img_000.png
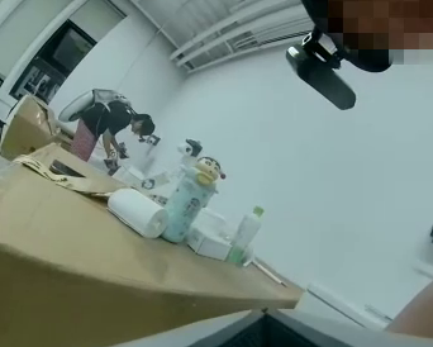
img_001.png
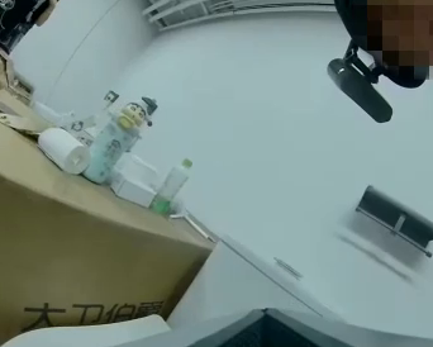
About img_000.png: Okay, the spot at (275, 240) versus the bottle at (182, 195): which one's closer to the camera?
The bottle at (182, 195).
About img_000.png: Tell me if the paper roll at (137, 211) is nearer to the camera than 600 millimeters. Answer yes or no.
Yes.
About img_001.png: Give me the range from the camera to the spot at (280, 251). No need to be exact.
Around 609 millimeters.
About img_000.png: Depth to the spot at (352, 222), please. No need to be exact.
Around 575 millimeters.
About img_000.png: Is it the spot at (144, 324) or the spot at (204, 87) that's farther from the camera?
The spot at (204, 87).
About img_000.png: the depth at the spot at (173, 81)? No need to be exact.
Around 3575 millimeters.
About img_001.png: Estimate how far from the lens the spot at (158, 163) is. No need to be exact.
Around 1213 millimeters.
